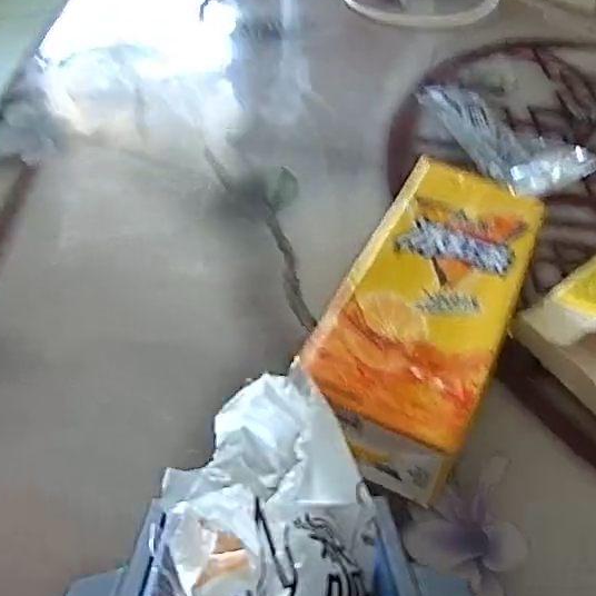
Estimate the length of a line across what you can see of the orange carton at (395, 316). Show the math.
Real span ≈ 5.7 cm
Edges: (337, 292), (495, 358)
Span in pixels = √((495 - 337)² + (358 - 292)²) = 171 px
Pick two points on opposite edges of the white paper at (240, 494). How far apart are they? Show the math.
Real span ≈ 3.3 cm
Edges: (161, 498), (364, 488)
Span in pixels = √((364 - 161)² + (498 - 488)²) = 203 px
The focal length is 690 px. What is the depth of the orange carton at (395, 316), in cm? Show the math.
Depth = focal length × real span / span in pixels = 690 × 5.7 / 171 = 23.0 cm
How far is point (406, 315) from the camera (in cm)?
22.5
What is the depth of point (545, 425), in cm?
24.3
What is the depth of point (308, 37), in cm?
42.9
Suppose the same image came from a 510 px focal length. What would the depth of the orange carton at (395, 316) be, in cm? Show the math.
Depth = focal length × real span / span in pixels = 510 × 5.7 / 171 = 17.0 cm
